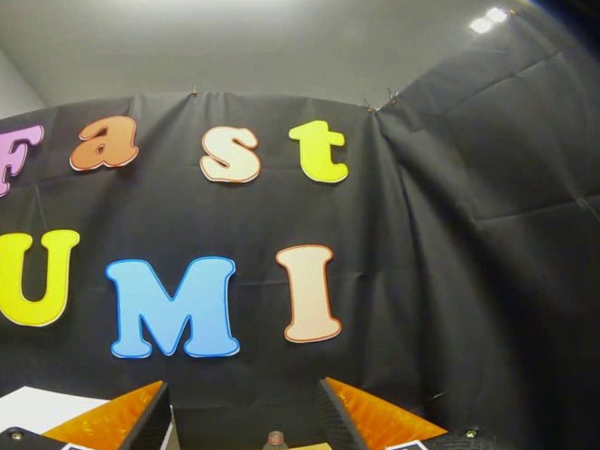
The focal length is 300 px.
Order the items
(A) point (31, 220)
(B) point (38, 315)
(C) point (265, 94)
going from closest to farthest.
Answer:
(B) point (38, 315) → (A) point (31, 220) → (C) point (265, 94)

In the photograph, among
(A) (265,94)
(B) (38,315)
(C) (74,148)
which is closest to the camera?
(B) (38,315)

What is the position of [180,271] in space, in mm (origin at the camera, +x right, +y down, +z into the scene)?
(-305, 134, 688)

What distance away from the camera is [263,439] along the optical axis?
0.578 meters

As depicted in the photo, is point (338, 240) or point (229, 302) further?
point (338, 240)

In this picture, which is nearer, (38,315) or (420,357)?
(38,315)

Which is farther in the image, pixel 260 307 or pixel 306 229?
pixel 306 229

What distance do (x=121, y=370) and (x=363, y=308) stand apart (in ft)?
2.313

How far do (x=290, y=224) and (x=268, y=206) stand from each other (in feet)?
0.280

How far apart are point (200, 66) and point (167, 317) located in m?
1.923

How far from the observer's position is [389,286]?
0.828m

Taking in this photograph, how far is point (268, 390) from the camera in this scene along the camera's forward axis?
0.646 meters

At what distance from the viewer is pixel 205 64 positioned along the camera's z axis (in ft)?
5.528

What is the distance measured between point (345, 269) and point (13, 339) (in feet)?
3.310

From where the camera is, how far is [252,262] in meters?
0.759

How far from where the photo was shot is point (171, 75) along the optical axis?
1680mm

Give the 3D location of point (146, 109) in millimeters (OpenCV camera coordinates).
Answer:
(-482, -466, 804)

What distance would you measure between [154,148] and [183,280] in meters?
0.466

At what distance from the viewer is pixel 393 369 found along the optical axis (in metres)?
0.729

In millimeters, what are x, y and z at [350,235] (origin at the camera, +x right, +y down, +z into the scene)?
(155, 34, 875)

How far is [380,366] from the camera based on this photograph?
0.733 m

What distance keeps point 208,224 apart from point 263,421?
2.114ft

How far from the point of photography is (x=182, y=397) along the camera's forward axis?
57.0 cm
